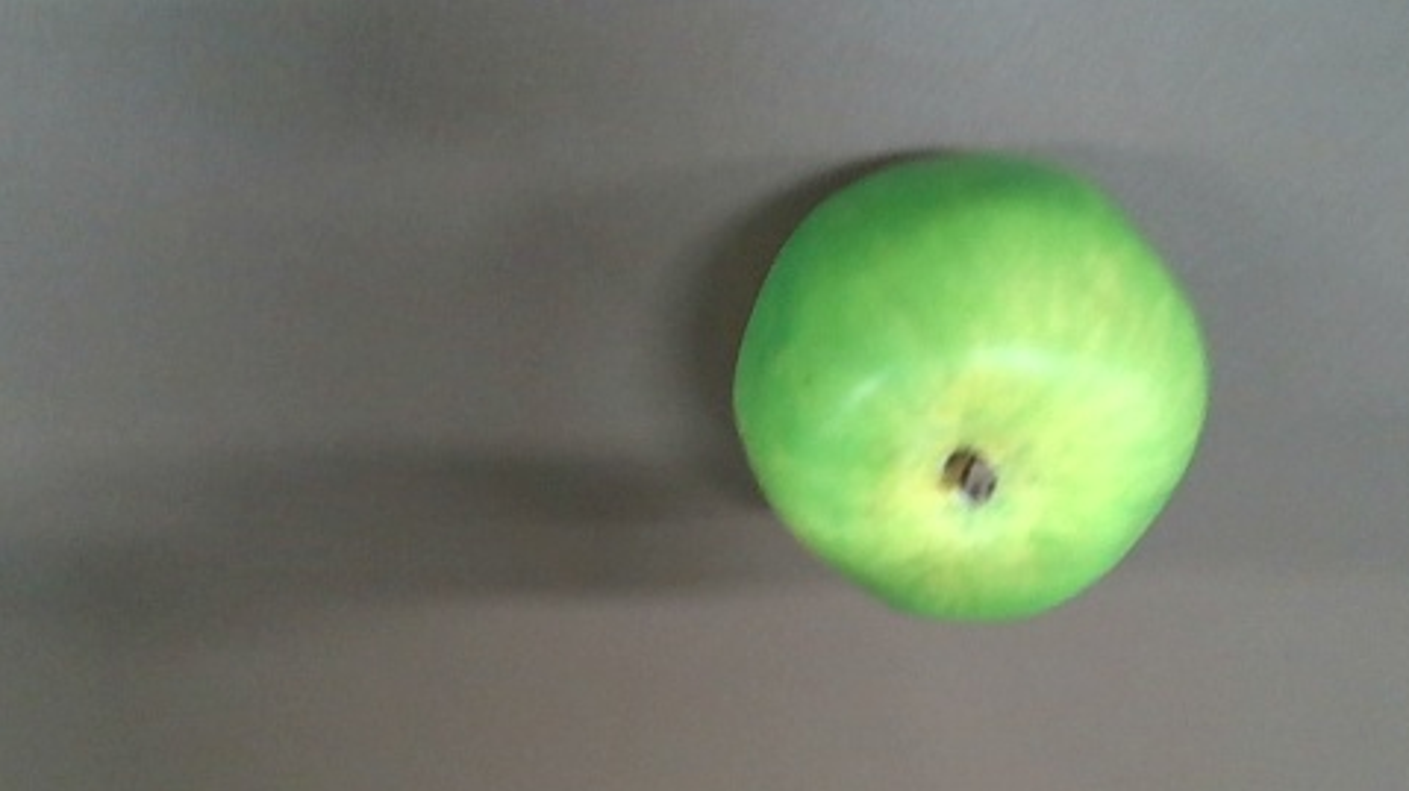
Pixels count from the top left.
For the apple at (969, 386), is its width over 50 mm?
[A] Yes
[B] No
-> [A] Yes
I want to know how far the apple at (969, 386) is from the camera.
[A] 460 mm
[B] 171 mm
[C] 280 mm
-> [B] 171 mm
